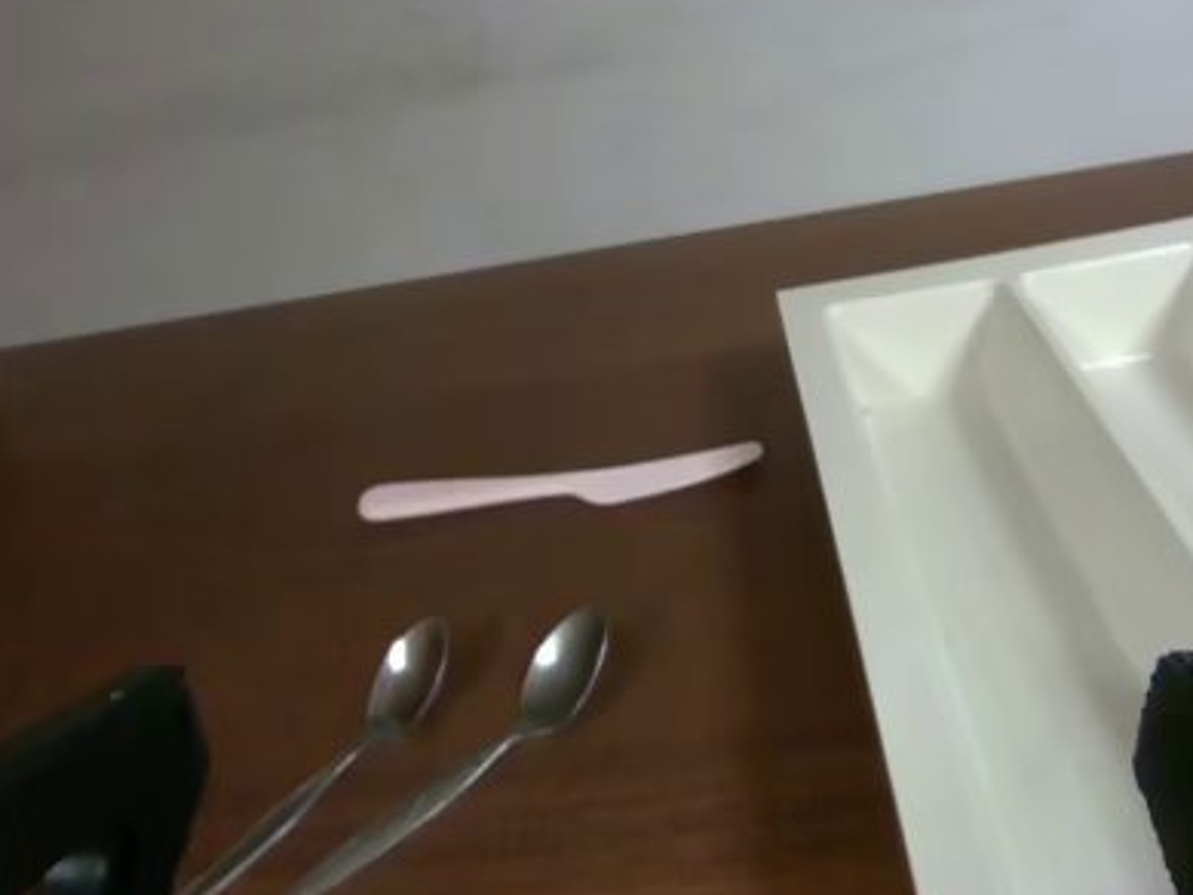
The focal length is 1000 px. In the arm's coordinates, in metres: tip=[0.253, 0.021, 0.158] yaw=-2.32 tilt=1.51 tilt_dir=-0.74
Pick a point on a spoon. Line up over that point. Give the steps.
Spoon: at (562, 675)
Going straight down, the gripper lands: below the image
Gap right in the image ≈ -0.064 m
Gap up in the image ≈ 0.157 m
Image right, in the arm's axes = (cos(yaw), sin(yaw)) = (cos(-2.32), sin(-2.32)) = (-0.681, -0.732)
Image up, in the arm's axes = (-sin(yaw), cos(yaw)) = (0.732, -0.681)
Move = gap right × image right + gap up × image up = -0.064 × (-0.681, -0.732) + 0.157 × (0.732, -0.681) = (0.159, -0.060) m
Target = tip + move = (0.253, 0.021) + (0.159, -0.060) = (0.412, -0.039) m
Length of the move = √(0.159² + (-0.060)²) = 0.170 m
Lined up already (within 0.02 m)? 0.170 ≥ 0.02, so no
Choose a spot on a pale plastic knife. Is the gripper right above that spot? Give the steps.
Pale plastic knife: at (624, 482)
Going straight down, the gripper lands: below the image
Gap right in the image ≈ -0.051 m
Gap up in the image ≈ 0.266 m
Image right, in the arm's axes = (cos(yaw), sin(yaw)) = (cos(-2.32), sin(-2.32)) = (-0.681, -0.732)
Image up, in the arm's axes = (-sin(yaw), cos(yaw)) = (0.732, -0.681)
Move = gap right × image right + gap up × image up = -0.051 × (-0.681, -0.732) + 0.266 × (0.732, -0.681) = (0.229, -0.144) m
Target = tip + move = (0.253, 0.021) + (0.229, -0.144) = (0.482, -0.123) m
Length of the move = √(0.229² + (-0.144)²) = 0.271 m
Lined up (within 0.02 m)? 0.271 ≥ 0.02, so no
